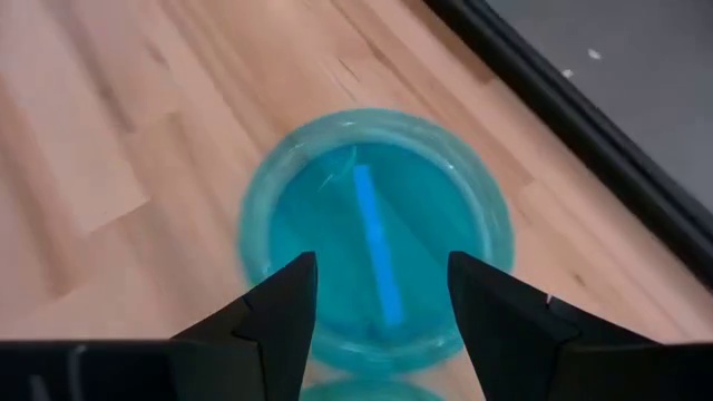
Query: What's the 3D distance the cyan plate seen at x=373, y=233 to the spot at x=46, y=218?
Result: Looks like 19.1 cm.
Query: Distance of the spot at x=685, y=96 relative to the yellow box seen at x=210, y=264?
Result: No yellow box in view, so I can't say.
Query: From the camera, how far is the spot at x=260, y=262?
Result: The spot at x=260, y=262 sits about 20.8 cm away.
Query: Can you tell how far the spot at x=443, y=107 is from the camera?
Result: About 25.9 cm.
